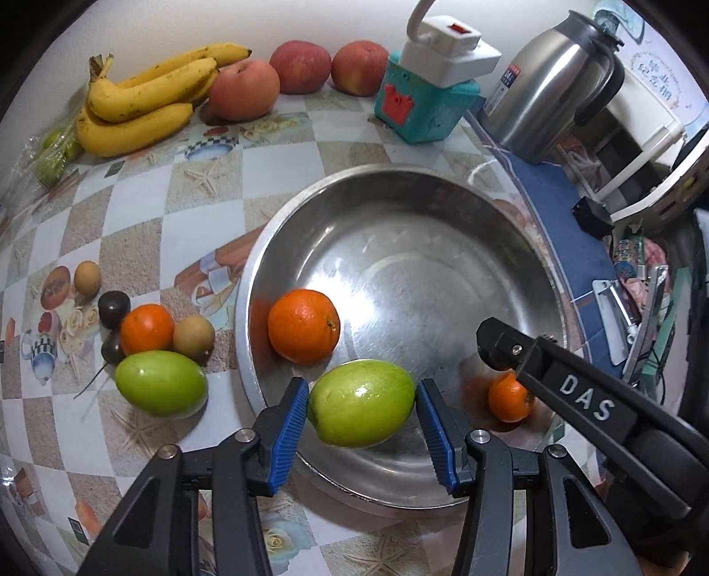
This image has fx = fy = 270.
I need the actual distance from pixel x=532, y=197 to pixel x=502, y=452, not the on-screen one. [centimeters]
about 32.3 cm
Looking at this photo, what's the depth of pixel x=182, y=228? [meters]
about 0.162 m
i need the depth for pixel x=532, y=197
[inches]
about 10.5 in
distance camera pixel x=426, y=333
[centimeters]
about 18.1 cm
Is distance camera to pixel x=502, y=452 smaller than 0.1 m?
yes
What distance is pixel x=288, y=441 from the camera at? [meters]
about 0.079 m
